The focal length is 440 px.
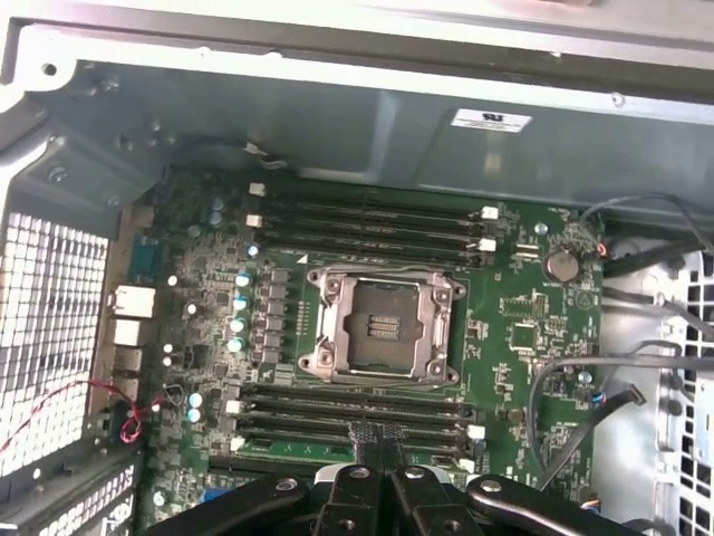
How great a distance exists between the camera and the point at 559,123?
181mm

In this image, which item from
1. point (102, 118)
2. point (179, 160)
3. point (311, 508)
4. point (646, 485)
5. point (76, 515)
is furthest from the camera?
point (646, 485)

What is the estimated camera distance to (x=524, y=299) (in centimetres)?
29.2

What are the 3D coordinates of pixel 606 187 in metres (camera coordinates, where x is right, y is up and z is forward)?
(0.145, 0.050, 0.253)

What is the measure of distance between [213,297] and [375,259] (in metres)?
0.110

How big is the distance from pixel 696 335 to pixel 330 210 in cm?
26.2

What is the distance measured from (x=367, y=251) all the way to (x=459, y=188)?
0.073m

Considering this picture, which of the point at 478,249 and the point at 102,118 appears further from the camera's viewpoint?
the point at 478,249

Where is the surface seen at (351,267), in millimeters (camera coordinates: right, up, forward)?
(-3, 4, 290)

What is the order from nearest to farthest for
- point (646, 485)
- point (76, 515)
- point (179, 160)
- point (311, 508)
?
point (311, 508) < point (76, 515) < point (179, 160) < point (646, 485)

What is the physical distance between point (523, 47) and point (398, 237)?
15.6 cm

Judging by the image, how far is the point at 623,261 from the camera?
30.4 centimetres

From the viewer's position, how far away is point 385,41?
0.146 meters

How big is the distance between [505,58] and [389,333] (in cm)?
18.1

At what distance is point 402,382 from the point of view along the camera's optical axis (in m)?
0.284

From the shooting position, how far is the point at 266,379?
0.936ft

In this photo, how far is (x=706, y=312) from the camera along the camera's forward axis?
0.947ft

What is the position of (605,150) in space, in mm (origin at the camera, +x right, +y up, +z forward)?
(115, 57, 201)

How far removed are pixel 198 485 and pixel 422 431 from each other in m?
0.148

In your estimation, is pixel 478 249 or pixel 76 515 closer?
pixel 76 515

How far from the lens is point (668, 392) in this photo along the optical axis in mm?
299

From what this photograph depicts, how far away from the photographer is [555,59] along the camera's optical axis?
147 mm

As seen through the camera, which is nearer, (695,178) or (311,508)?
(311,508)
